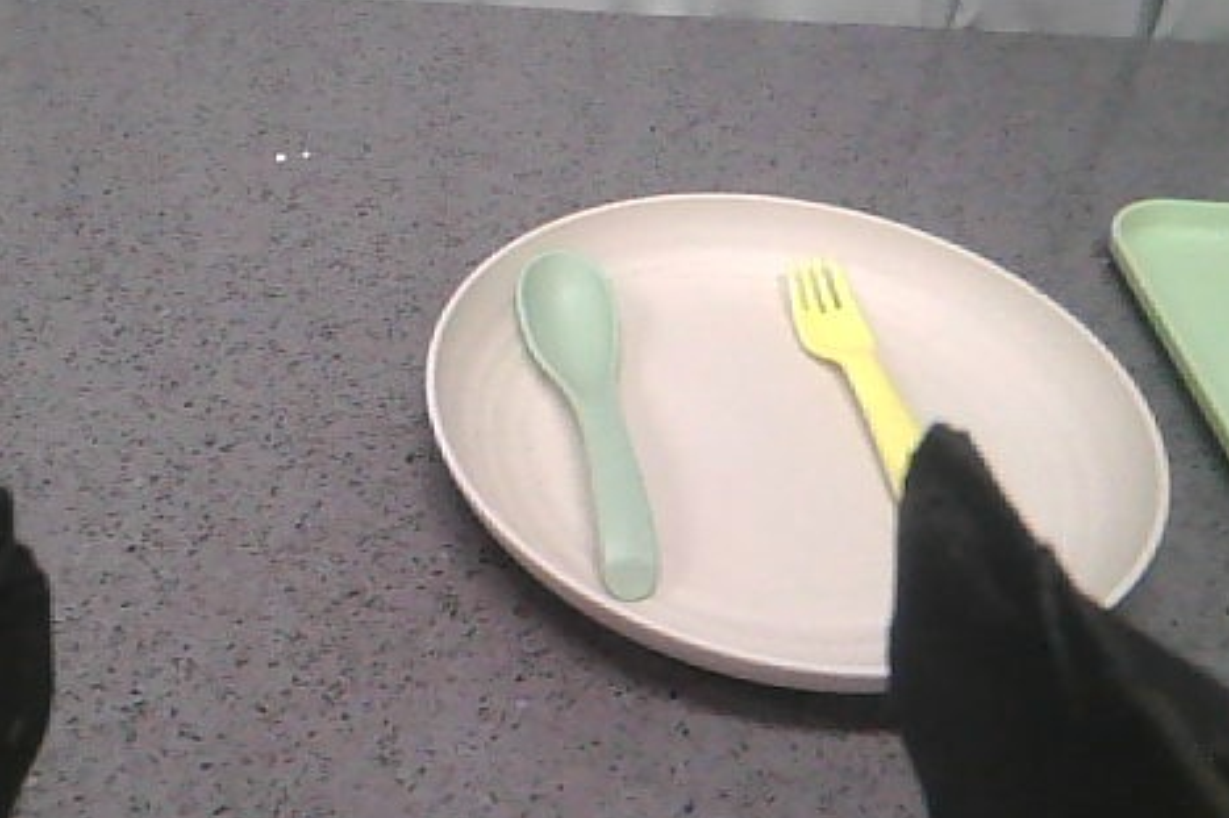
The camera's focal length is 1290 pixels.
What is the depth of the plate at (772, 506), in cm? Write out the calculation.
Real size ≈ 21.8 cm
Opposite edges: (431, 352), (1158, 534)
Size in the image = √((1158 − 431)² + (534 − 352)²) = 749 px
Depth = focal length × real size / size in the image = 1290 × 21.8 / 749 = 37.5 cm
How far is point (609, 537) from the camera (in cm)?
37.1
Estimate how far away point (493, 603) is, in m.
0.370
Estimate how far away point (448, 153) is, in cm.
57.9
